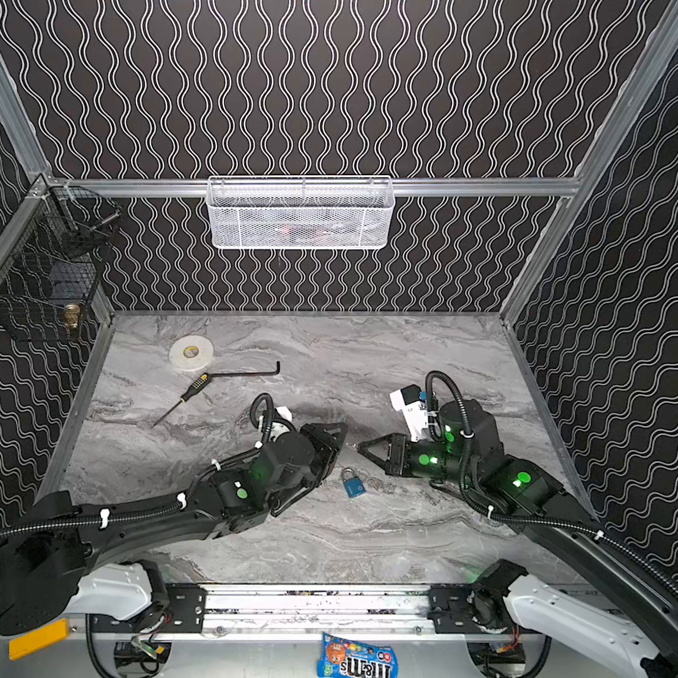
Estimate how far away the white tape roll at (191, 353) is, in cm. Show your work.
Real size ≈ 11.8 cm
Edge pixels: (169, 353), (213, 353)
Apparent size = 213 − 169 = 44 px
Focal length ≈ 420 px
Depth = focal length × real size ÷ apparent size = 420 × 11.8 ÷ 44 = 112.6 cm
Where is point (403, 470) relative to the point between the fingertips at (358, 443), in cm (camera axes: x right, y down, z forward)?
5.3, 2.3, -9.1
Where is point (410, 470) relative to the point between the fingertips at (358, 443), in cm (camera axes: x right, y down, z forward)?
6.6, 2.4, -8.2
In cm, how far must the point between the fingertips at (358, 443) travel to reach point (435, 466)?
14.5
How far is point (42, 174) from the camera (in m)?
0.900
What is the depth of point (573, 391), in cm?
97.7
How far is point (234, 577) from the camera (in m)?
0.795
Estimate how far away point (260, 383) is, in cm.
107.2
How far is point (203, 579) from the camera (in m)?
0.792
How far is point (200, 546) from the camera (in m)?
0.831
